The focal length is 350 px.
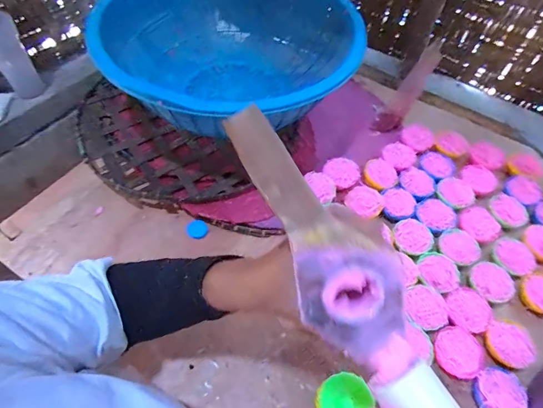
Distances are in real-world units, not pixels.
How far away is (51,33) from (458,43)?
953mm

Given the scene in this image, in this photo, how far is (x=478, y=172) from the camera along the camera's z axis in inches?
24.44

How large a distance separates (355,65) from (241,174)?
0.799 feet

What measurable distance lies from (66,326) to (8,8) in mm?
753

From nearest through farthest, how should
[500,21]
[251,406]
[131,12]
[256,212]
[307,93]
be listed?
[251,406]
[307,93]
[256,212]
[131,12]
[500,21]

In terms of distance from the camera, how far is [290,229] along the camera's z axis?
0.219 meters

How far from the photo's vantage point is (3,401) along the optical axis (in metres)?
0.206

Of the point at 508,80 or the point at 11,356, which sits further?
the point at 508,80

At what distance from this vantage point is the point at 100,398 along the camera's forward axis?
0.259 metres

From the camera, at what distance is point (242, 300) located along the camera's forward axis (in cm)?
27.8

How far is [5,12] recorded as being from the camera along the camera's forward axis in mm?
704

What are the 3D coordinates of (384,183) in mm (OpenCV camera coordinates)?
(195, -36, 598)

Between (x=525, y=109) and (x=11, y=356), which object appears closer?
(x=11, y=356)

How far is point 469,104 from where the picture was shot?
2.655 feet

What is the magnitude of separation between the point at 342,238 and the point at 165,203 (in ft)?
1.292

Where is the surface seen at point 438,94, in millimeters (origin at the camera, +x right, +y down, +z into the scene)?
(395, -260, 818)

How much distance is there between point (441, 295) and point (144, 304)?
1.298ft

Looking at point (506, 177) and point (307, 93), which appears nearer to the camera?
point (307, 93)

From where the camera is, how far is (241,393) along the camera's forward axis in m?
0.431

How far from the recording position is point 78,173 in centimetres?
58.2

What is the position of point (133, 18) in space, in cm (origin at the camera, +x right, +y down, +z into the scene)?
(-24.5, -33.0, 61.5)

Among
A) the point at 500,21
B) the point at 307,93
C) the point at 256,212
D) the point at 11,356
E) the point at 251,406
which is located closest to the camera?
the point at 11,356

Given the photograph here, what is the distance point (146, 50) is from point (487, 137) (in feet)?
2.200
